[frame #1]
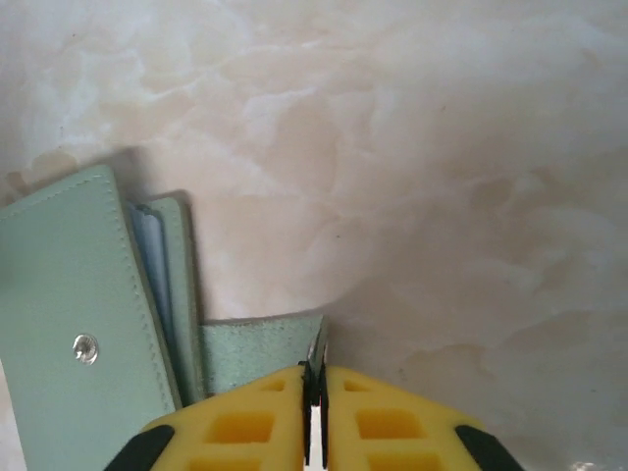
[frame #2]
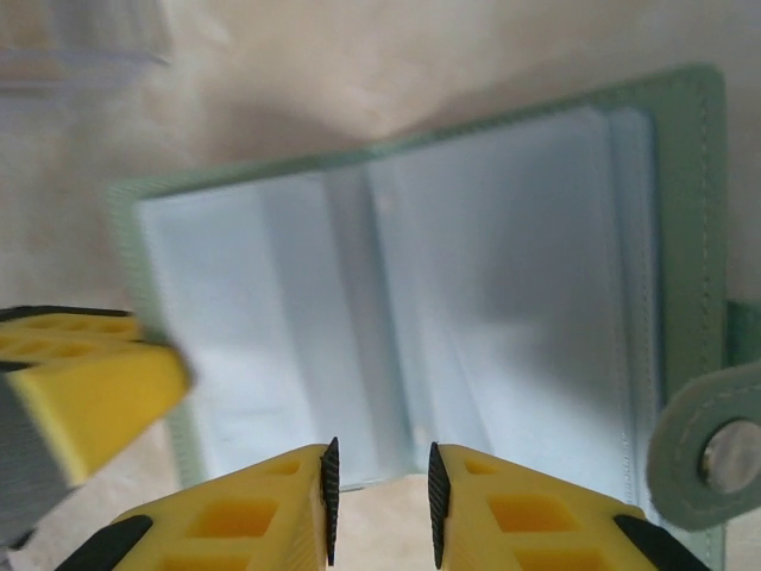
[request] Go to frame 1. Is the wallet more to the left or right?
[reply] left
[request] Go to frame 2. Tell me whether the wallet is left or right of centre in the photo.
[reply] right
